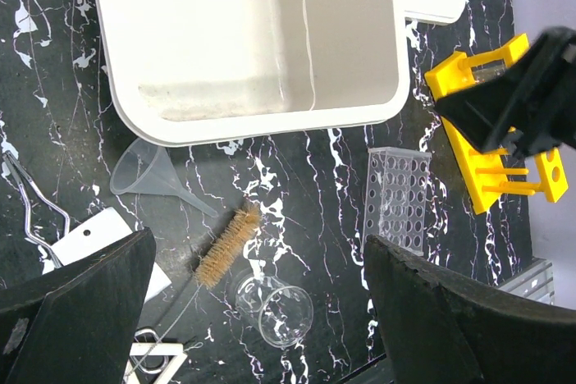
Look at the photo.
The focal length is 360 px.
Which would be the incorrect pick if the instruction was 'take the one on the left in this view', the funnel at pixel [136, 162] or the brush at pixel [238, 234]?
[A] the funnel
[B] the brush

[B] the brush

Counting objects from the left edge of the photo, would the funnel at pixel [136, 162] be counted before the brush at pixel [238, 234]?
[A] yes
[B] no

[A] yes

